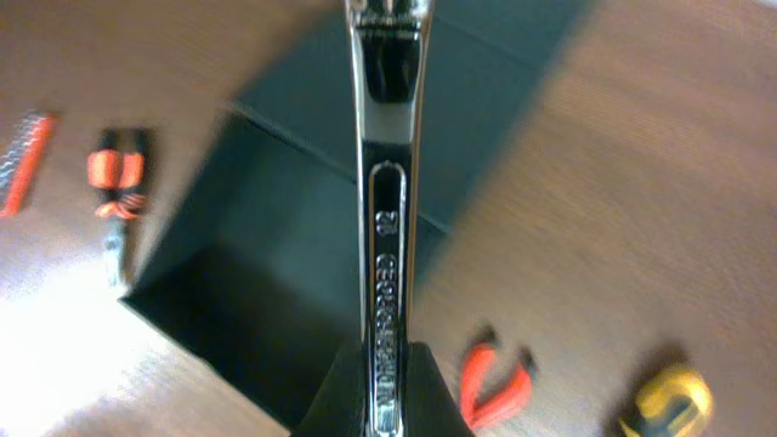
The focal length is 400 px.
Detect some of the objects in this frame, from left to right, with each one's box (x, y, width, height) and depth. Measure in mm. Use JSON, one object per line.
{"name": "orange and black pliers", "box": [87, 129, 64, 157], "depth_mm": 403}
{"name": "black box", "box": [124, 0, 460, 429], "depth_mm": 379}
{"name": "orange and black pliers", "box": [460, 331, 75, 101], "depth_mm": 327}
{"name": "yellow tape measure", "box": [619, 364, 95, 73], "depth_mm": 283}

